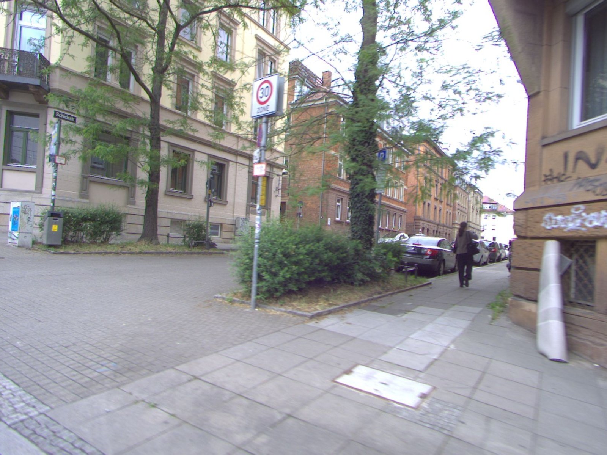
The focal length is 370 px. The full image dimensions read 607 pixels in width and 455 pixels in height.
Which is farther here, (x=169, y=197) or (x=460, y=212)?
(x=460, y=212)

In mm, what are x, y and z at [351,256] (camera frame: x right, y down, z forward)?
(1078, 619, 8279)

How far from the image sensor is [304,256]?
233 inches

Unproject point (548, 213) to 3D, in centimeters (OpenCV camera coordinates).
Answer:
(346, -19, 510)

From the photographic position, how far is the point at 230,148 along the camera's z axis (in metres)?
20.7

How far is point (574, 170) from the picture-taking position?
16.1 feet

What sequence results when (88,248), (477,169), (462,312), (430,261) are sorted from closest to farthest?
(462,312), (477,169), (88,248), (430,261)

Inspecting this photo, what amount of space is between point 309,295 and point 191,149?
14.2 metres

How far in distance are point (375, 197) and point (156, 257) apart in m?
6.94

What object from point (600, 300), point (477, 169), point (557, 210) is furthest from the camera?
point (477, 169)

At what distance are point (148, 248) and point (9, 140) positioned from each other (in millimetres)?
6166

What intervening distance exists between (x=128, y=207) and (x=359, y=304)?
42.5 feet

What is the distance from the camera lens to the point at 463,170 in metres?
7.33

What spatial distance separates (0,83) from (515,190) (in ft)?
52.2

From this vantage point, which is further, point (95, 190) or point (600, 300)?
point (95, 190)

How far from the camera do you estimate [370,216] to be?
8.68m

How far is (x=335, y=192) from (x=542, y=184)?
24951 mm

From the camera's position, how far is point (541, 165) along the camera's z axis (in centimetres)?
541

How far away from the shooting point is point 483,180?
811cm

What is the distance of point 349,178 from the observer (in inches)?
353

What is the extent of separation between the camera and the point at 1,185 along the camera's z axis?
13.7 metres

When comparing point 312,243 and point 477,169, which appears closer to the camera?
point 312,243

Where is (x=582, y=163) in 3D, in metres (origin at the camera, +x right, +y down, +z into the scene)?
(3.70, -0.81, 4.78)
